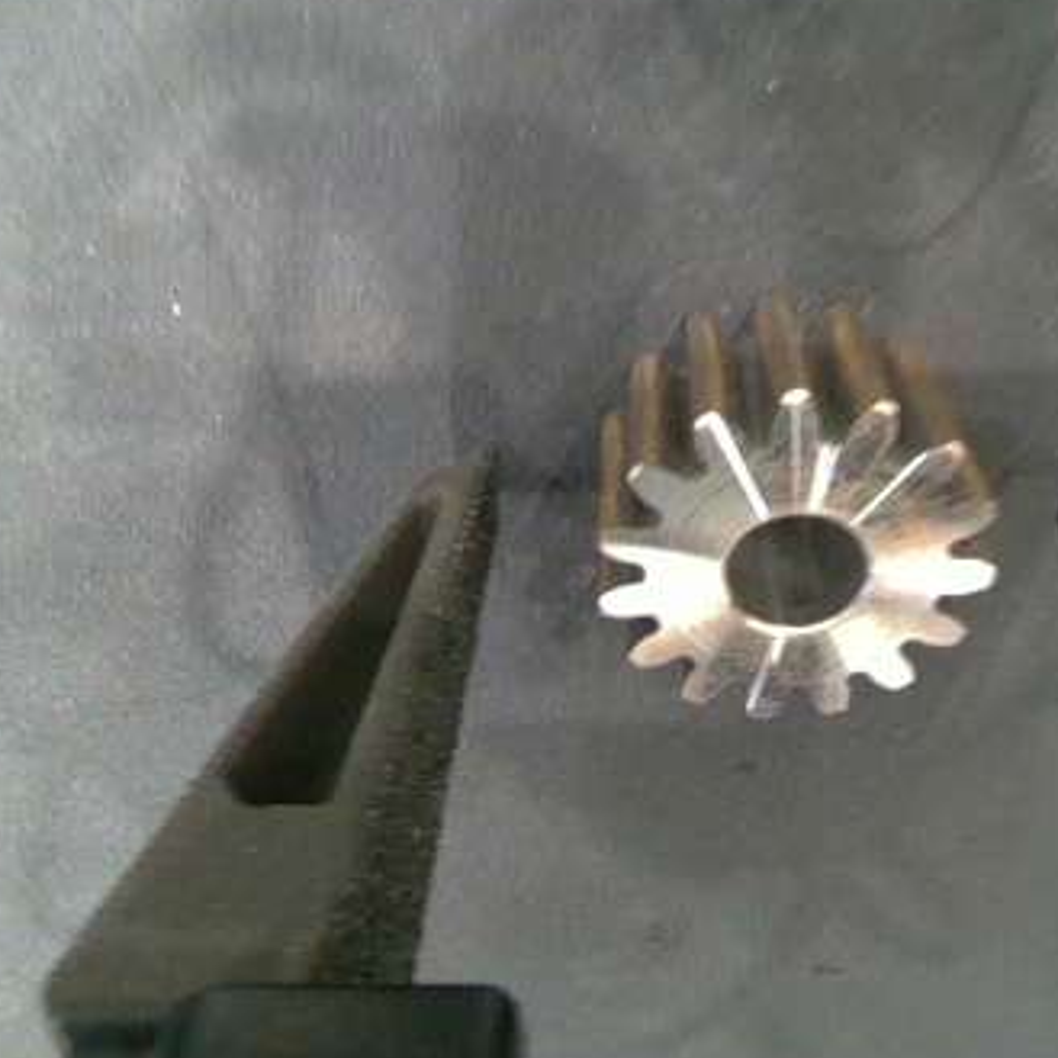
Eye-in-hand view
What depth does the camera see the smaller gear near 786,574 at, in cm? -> 11.3 centimeters or so.
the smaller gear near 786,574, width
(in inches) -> About 1.6 inches across.
